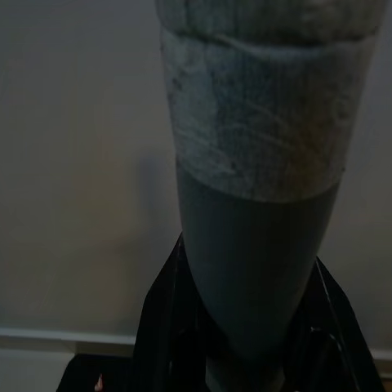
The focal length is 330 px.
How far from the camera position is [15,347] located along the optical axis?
32.53 inches

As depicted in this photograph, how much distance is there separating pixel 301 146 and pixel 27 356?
0.959 m

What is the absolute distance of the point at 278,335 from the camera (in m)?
0.067

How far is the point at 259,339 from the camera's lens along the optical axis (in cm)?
6.6

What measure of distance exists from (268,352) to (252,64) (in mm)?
57

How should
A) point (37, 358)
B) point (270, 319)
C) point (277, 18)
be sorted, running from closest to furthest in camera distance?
point (277, 18) → point (270, 319) → point (37, 358)

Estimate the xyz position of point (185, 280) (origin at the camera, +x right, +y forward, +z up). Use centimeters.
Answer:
(-0.2, 7.0, -1.8)

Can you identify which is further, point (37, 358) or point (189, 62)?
point (37, 358)

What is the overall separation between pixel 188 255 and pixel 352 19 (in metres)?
0.047

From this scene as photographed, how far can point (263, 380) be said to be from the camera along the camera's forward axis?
0.074 meters

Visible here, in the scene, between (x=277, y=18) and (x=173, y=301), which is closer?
(x=277, y=18)

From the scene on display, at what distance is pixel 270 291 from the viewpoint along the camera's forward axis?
5.9cm

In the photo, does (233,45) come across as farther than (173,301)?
No

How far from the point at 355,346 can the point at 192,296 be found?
3.2cm

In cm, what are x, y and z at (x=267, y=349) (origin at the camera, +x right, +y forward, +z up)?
(1.5, 6.8, -3.2)

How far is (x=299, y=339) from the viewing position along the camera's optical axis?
0.215 ft

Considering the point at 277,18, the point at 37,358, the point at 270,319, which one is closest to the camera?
the point at 277,18

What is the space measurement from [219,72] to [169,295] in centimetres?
4.4

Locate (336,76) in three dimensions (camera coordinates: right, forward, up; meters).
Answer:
(0.020, 0.046, 0.017)

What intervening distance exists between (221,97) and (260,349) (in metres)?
0.051

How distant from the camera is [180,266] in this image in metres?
0.073

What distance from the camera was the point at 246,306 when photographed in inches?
2.38

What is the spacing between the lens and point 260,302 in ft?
0.196
